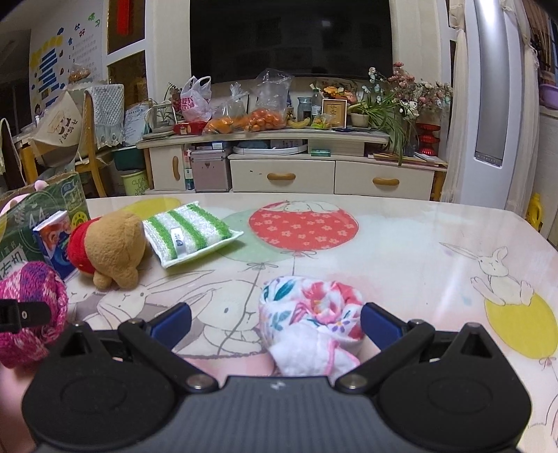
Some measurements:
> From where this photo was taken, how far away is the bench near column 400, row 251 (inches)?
10.1 inches
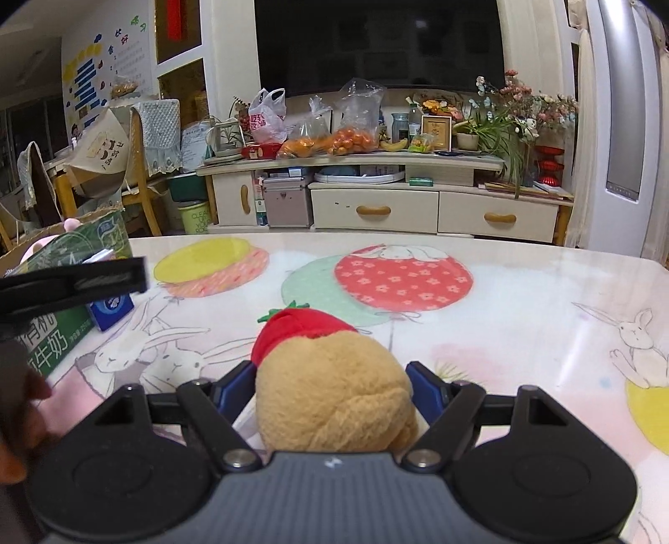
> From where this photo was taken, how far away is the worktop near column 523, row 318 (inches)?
8.6 inches
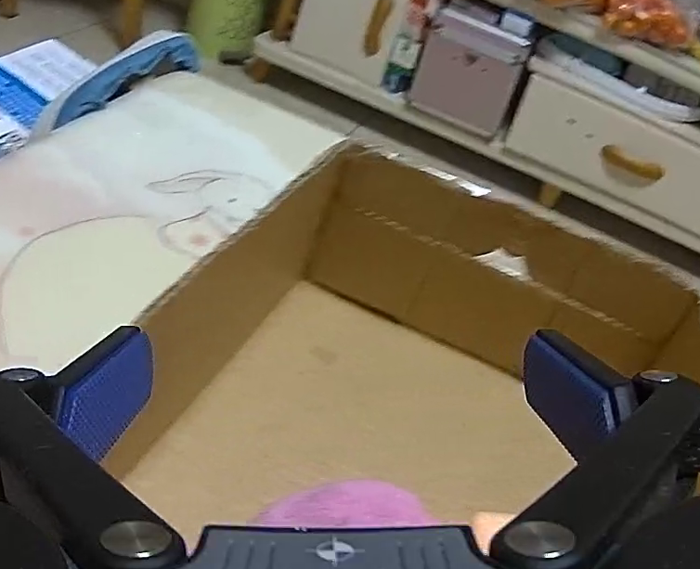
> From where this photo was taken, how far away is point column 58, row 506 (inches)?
2.7 inches
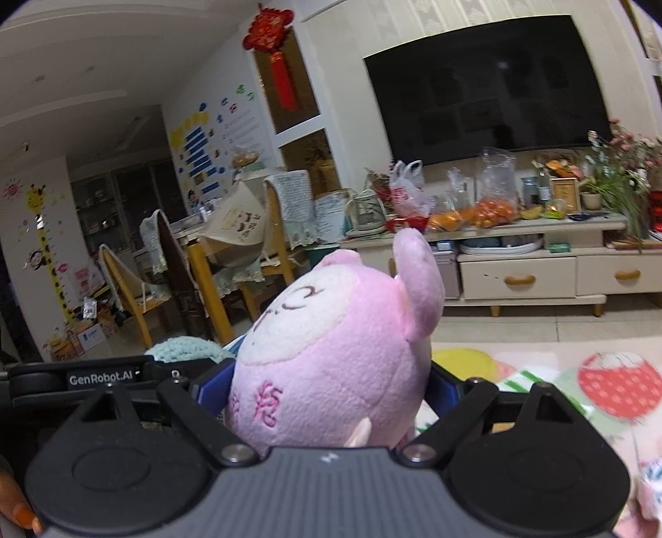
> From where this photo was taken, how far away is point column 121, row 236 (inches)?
125.4 inches
